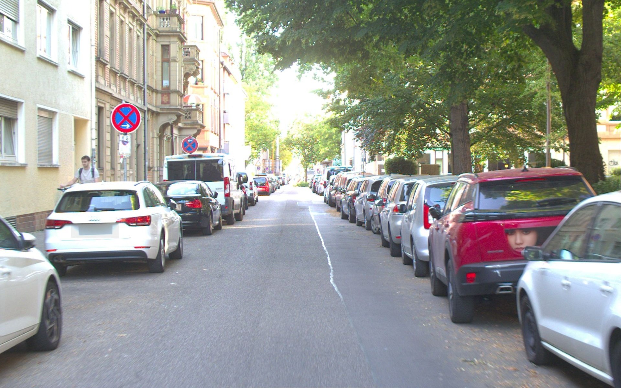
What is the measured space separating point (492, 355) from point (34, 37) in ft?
62.1

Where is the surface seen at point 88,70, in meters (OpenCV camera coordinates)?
(-6.58, -3.57, 33.13)

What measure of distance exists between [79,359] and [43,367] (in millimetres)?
354

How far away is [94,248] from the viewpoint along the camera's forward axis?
16353 millimetres

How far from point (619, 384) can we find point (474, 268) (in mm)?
4013

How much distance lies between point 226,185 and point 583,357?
26.1 meters

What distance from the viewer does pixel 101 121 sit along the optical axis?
34.4 metres

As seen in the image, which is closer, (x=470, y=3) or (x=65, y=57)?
(x=470, y=3)

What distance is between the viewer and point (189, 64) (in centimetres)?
5323

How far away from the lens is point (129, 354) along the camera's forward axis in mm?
9620

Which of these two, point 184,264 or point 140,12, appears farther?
point 140,12

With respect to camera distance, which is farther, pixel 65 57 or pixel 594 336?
pixel 65 57

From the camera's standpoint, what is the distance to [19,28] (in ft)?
82.9

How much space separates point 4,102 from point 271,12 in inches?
367

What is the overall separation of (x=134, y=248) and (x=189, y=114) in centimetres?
3784

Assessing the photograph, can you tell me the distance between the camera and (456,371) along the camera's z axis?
8792mm

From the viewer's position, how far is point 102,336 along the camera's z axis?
1066cm

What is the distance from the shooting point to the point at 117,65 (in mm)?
37049

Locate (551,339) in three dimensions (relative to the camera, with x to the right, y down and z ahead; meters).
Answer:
(1.89, 1.15, 8.60)

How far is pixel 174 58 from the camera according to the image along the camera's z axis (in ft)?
170

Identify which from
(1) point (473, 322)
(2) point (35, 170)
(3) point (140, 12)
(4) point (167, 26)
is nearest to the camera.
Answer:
(1) point (473, 322)

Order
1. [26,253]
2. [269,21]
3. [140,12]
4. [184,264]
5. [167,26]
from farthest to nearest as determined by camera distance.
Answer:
[167,26] → [140,12] → [269,21] → [184,264] → [26,253]

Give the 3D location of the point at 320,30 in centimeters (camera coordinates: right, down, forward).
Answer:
(31, -406, 2830)
